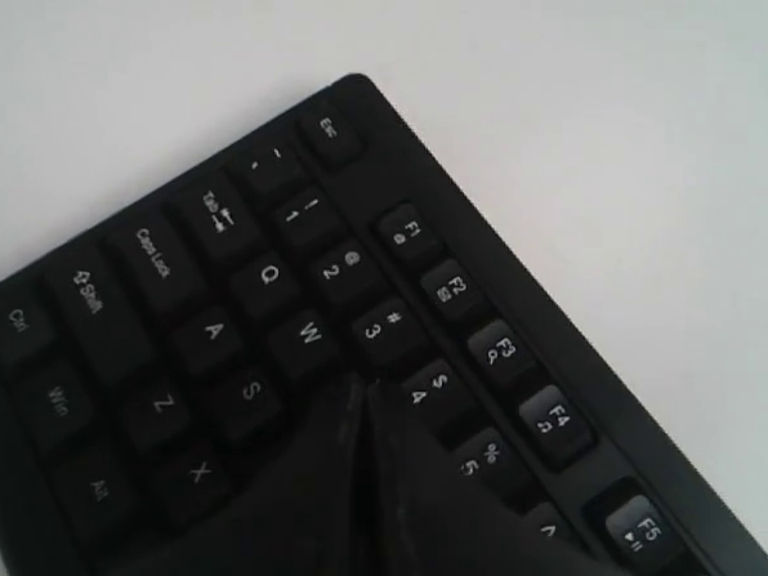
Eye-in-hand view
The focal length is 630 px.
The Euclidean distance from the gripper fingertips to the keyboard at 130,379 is 67 millimetres.
